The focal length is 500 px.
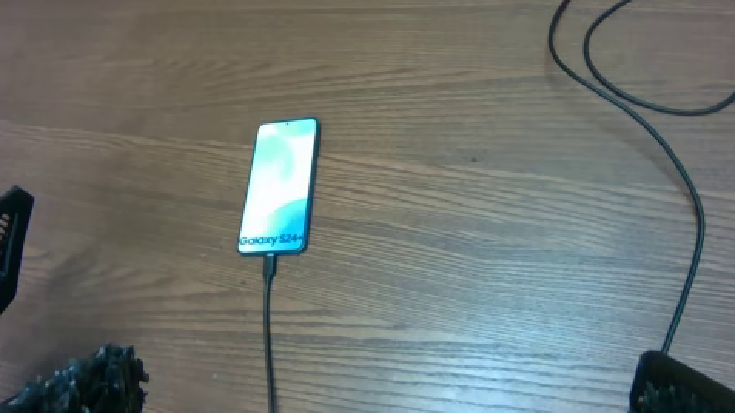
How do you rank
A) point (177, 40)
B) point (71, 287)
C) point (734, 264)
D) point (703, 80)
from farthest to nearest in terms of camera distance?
point (177, 40), point (71, 287), point (703, 80), point (734, 264)

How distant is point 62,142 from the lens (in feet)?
2.232

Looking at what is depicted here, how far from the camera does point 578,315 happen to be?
410mm

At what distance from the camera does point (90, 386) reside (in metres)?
0.081

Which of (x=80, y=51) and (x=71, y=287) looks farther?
(x=80, y=51)

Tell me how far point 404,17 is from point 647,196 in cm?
34.7

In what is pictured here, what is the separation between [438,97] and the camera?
540mm

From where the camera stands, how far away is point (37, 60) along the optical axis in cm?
77.3

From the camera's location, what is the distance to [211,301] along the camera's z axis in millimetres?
516

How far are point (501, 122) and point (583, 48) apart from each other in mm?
123

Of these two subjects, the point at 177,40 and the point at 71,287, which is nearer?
the point at 71,287

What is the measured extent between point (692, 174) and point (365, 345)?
330 millimetres

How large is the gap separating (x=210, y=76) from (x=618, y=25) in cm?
49.3

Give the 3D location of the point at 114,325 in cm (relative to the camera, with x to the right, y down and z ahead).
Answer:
(-26.4, 12.5, 53.8)

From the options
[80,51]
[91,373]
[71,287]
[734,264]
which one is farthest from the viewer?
[80,51]

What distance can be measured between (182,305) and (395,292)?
8.82 inches

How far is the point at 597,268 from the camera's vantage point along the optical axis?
16.57 inches

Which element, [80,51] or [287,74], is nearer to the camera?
[287,74]

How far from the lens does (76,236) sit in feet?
1.984

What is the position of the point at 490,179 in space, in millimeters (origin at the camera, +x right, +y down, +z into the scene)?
(121, -26, 483)

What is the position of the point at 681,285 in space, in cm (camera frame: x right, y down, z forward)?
(25.8, 6.5, 39.6)

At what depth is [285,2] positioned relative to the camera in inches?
26.55

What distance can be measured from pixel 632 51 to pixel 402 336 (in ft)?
1.213
